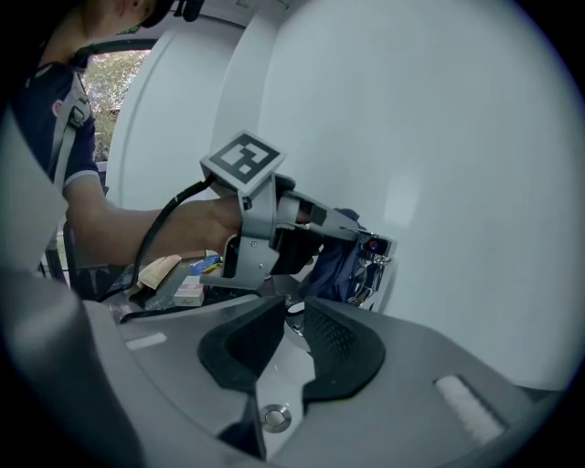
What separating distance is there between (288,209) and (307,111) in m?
0.370

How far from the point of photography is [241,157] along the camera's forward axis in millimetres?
117

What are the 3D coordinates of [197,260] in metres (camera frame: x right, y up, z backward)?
(-0.315, -0.097, -0.396)

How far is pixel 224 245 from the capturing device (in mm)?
131

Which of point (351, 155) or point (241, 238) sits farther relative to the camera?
point (351, 155)

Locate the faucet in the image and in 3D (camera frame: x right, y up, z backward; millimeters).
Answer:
[374,262], at (95, -37, -148)

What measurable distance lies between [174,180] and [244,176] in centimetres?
82.7

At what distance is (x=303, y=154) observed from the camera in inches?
13.39

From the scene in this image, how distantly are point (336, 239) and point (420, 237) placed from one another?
0.141m

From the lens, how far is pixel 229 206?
0.128 metres

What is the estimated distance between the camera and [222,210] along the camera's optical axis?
12.8 centimetres

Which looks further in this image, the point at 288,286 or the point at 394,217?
the point at 288,286

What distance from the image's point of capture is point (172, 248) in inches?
4.97

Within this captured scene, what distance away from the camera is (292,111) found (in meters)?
0.363

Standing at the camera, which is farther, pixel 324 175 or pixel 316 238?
pixel 324 175

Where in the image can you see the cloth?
(327,262)

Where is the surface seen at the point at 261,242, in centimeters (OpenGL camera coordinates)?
(-2.7, -1.0, -11.5)

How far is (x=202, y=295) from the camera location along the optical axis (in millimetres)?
228

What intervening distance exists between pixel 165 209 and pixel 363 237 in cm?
21.7
